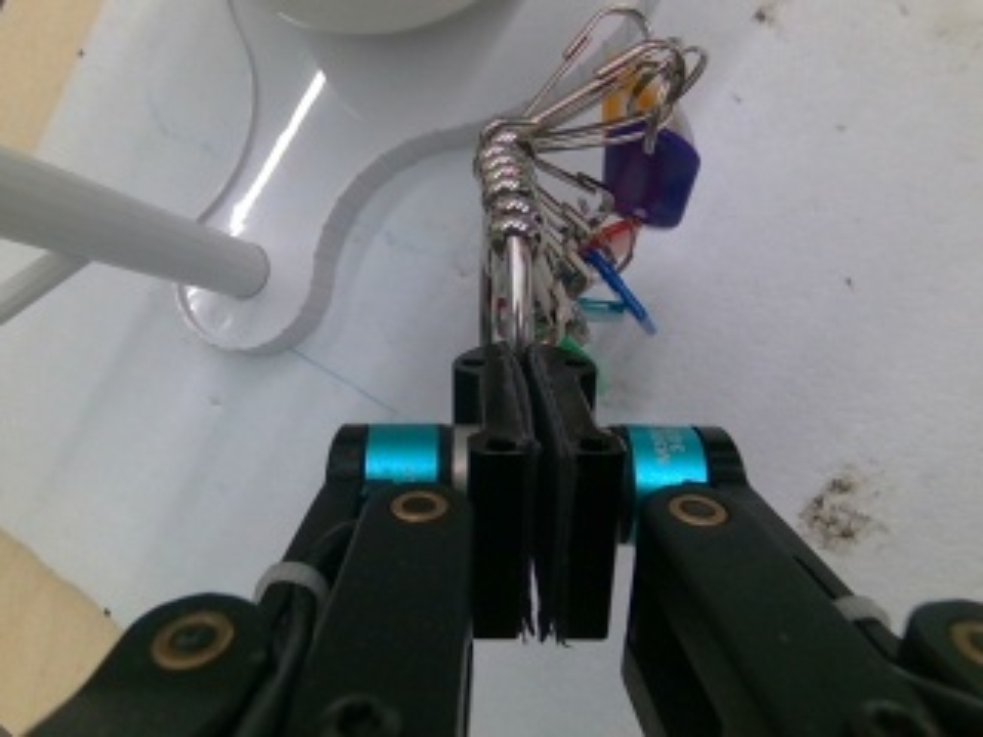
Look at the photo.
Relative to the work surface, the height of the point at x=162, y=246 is 6.1 cm.
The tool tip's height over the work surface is 11.0 cm.
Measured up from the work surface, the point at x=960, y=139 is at 0.0 cm.
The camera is 22.2 cm above the work surface.
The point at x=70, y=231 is 9.3 cm above the work surface.
